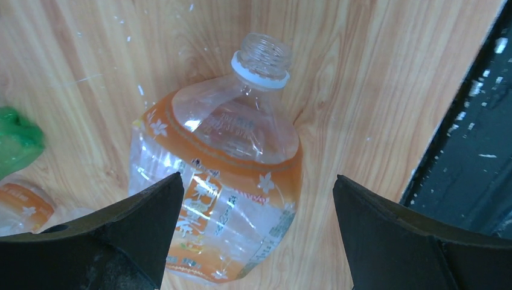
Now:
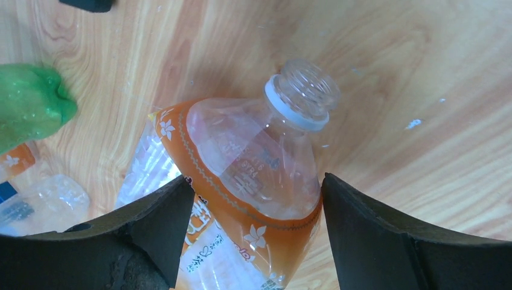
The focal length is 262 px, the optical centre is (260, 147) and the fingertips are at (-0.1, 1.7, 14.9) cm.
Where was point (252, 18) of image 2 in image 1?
out of view
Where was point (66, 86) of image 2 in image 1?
[24, 117]
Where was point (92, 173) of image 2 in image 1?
[91, 190]
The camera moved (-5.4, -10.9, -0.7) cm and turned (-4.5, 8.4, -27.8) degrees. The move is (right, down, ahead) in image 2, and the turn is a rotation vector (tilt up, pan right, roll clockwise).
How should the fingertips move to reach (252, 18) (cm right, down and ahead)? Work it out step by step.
Same point in image 1: out of view, so can't triangulate
Depth by eye ~ 13.2 cm
Right of the camera = (x - centre x) * depth / focal length = (252 - 260) * 13.2 / 262 = -0.4 cm
Down from the camera = (y - centre y) * depth / focal length = (18 - 147) * 13.2 / 262 = -6.5 cm
Offset = (right, down, depth) - fingertips = (-0.4, -6.5, 13.2) - (-0.1, 1.7, 14.9) = (-0.3, -8.2, -1.7) cm
Is that point where the fingertips would close? no
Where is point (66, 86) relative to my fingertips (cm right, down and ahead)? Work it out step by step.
Same point in image 1: (24, 117)
Lens distortion: small
With the camera's turn undone = (24, 117) rotated by (4.5, -8.4, 27.8) degrees = (-7, -48)
Disparity in y = -48 - 86 = -134 px
Pixels from centre = -48 - 147 = -195 px
Depth = (focal length * move down - pixels from centre * move ahead) / disparity = (262 * (-10.9) - (-195) * (-0.7)) / (-134) = (-2855.8 - 136.5) / (-134) = -2992.3 / (-134) = 22.3 cm
Right of the camera ~ -16.8 cm
Down from the camera ~ -5.3 cm
Offset = (right, down, depth) - fingertips = (-16.8, -5.3, 22.3) - (-0.1, 1.7, 14.9) = (-16.7, -7.0, 7.4) cm
Is that point where the fingertips would close? no
